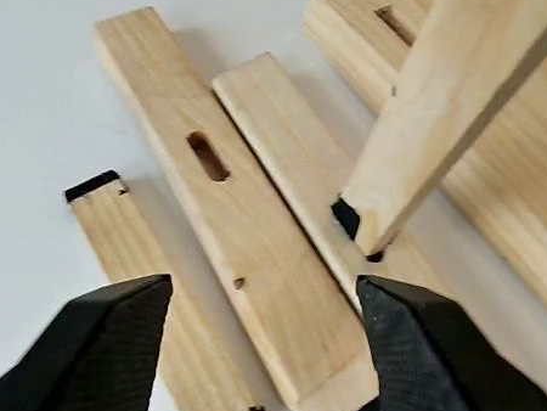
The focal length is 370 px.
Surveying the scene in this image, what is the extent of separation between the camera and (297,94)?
0.649 ft

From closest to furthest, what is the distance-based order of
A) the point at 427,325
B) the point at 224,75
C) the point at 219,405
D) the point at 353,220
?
1. the point at 427,325
2. the point at 219,405
3. the point at 353,220
4. the point at 224,75

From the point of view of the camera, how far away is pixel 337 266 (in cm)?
15.1

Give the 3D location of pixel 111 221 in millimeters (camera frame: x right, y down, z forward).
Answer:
(-68, 7, 152)

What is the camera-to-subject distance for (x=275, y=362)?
5.09 inches

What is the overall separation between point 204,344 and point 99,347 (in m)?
0.073

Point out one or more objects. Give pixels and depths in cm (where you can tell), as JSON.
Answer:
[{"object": "short leg", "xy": [161, 308], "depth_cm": 8.9}, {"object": "propped bar", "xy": [471, 78]}]

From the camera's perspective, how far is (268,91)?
0.196m

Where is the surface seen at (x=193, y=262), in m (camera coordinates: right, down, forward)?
(-0.035, 0.025, 0.158)

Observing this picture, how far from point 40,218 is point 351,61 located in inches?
7.19

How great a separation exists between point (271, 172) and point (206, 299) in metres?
0.065

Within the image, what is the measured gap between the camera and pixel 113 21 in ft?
0.671

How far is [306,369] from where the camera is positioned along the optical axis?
129mm

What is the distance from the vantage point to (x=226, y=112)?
19.1cm

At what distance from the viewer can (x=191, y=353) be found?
126mm

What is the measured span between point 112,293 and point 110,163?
0.119 meters

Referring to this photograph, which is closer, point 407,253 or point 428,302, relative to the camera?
point 428,302

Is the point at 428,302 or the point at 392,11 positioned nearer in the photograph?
the point at 428,302
